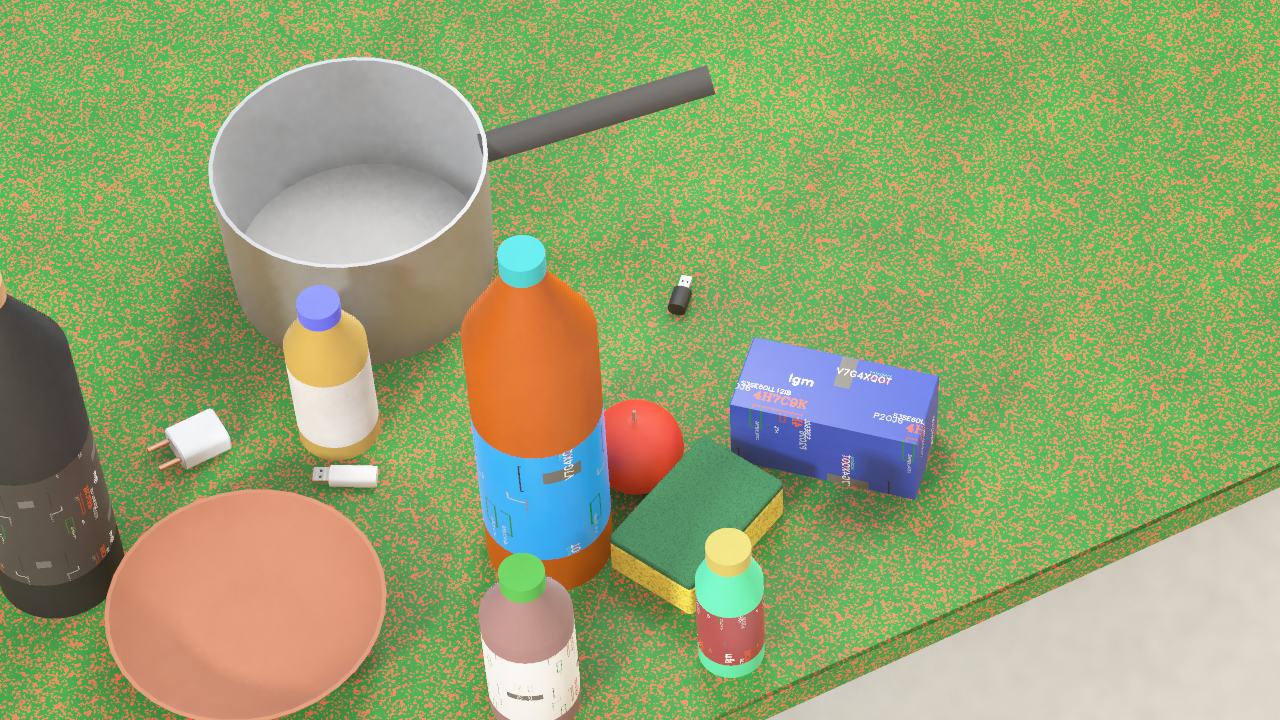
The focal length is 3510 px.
**Question:** What is the depth value of the bowl at (245,606)?
**Answer:** 2.40 metres

**Question:** Wider than 0.03 metres? I mean the bottle at (330,377).
**Answer:** yes

**Question:** How far is the bottle at (330,377) away from the bowl at (245,606)?
**Answer:** 0.17 metres

